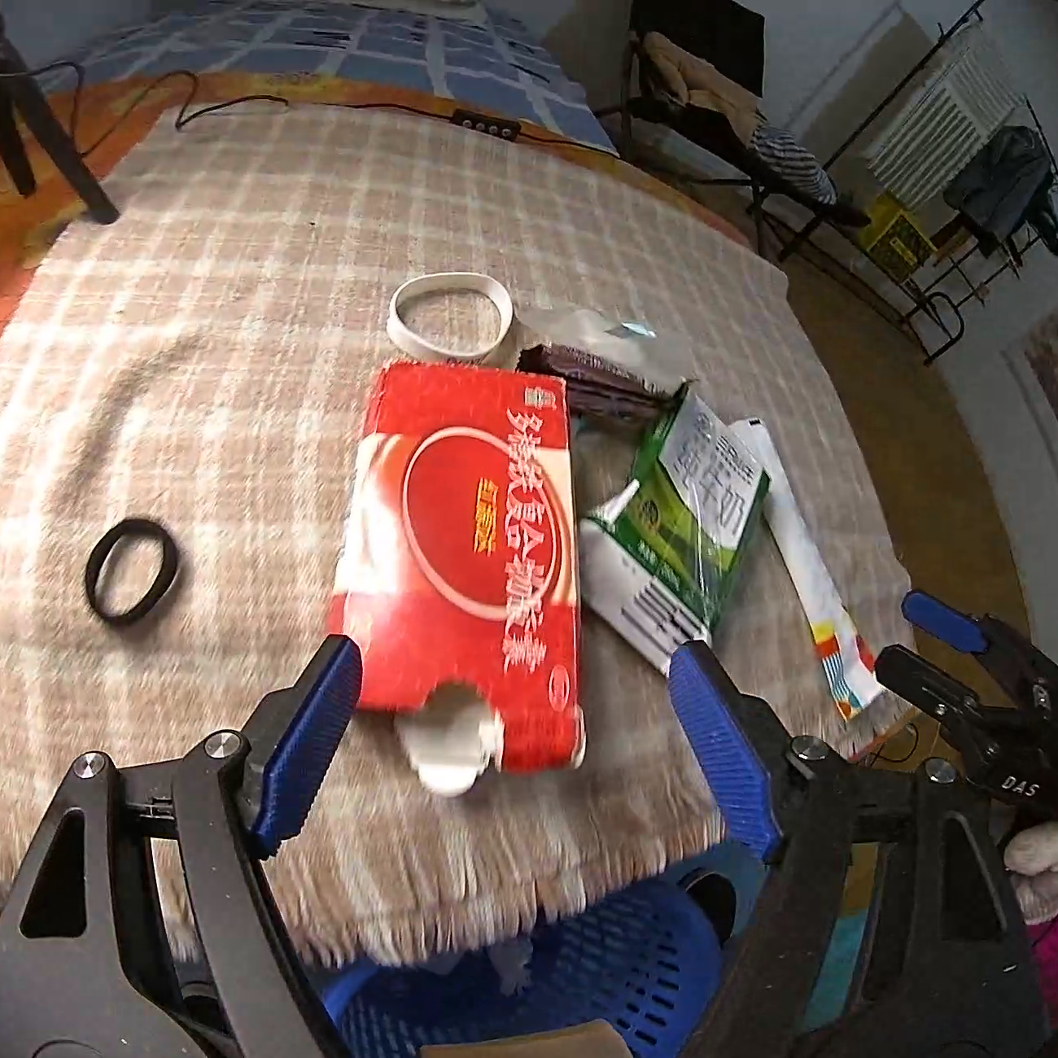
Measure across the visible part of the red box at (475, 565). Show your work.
Physical size ≈ 7.9 cm
Endpoints: (337, 572), (575, 561)
Apparent size = √((575 − 337)² + (572 − 561)²) = 238 px
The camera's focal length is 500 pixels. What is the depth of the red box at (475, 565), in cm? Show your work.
Distance from the camera = focal length × physical size / apparent size = 500 × 7.9 / 238 = 16.6 cm
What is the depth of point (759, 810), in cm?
6.2
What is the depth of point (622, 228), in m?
0.37
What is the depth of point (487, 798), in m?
0.16
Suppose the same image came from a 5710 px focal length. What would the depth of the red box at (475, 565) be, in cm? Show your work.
Distance from the camera = focal length × physical size / apparent size = 5710 × 7.9 / 238 = 189.5 cm
